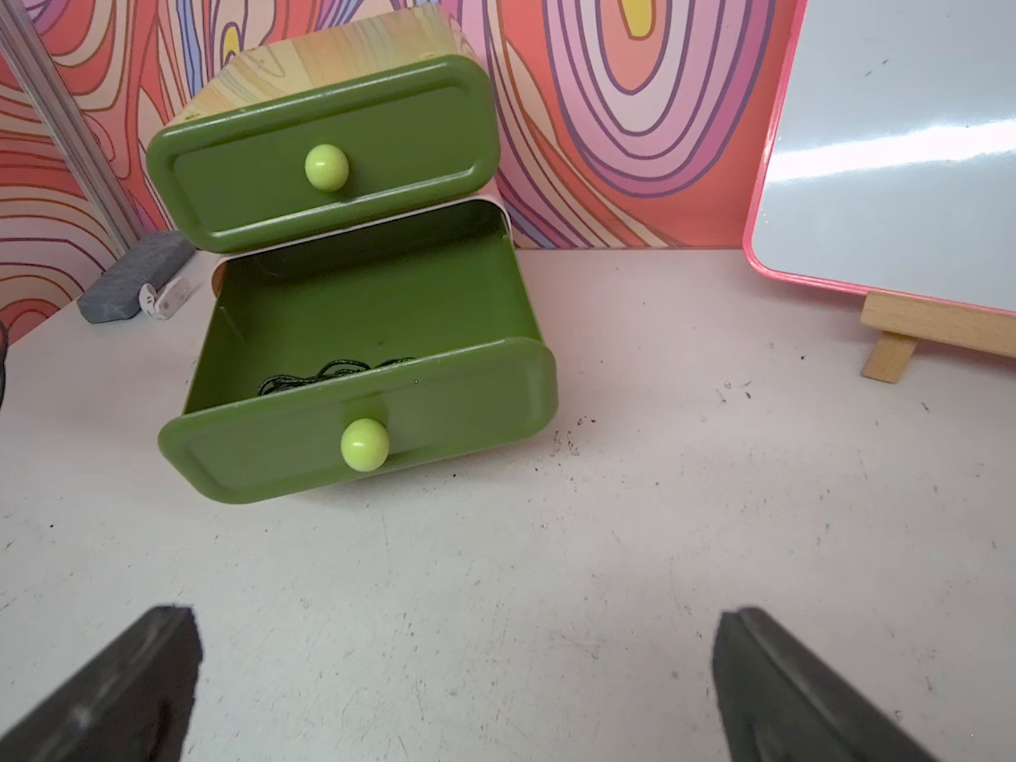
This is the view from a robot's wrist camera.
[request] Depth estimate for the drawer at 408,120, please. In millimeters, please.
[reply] I'd estimate 315 millimeters.
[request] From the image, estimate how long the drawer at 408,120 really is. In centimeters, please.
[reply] 20.4 centimeters or so.
